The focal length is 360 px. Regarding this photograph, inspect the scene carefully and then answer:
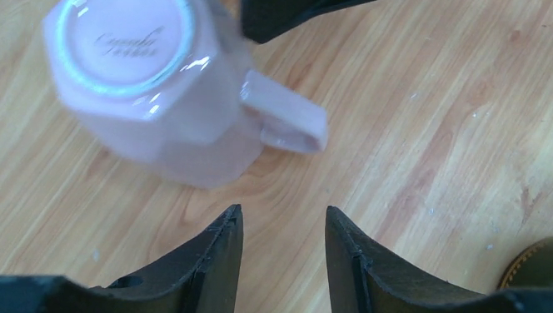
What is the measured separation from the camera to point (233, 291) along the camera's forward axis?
0.119m

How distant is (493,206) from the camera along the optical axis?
0.705 feet

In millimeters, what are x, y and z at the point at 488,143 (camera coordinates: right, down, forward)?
(134, -8, 223)

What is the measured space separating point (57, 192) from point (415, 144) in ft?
0.744

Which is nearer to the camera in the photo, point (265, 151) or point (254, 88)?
point (254, 88)

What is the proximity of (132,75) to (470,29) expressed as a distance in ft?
0.724

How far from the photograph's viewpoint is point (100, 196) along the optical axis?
225 mm

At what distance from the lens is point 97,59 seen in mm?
123

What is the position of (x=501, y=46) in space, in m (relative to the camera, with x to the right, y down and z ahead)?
(0.149, -0.073, 0.235)

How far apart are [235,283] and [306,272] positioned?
9.9 centimetres

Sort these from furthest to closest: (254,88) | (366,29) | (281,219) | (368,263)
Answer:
1. (366,29)
2. (281,219)
3. (254,88)
4. (368,263)

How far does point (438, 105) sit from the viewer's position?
0.751ft

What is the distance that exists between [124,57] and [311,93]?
0.133m

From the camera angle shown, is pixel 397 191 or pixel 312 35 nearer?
pixel 397 191

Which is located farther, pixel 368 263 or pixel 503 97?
pixel 503 97

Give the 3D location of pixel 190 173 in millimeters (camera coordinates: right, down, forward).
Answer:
(-40, 8, 170)

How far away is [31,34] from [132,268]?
172 millimetres

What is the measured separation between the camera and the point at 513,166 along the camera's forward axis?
219mm

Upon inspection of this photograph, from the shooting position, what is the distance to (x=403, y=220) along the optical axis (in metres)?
0.215

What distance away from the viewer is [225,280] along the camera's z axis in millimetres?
100

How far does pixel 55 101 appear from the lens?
23.8 cm

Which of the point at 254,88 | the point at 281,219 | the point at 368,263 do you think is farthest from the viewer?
the point at 281,219

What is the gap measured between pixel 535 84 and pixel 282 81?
16.5cm
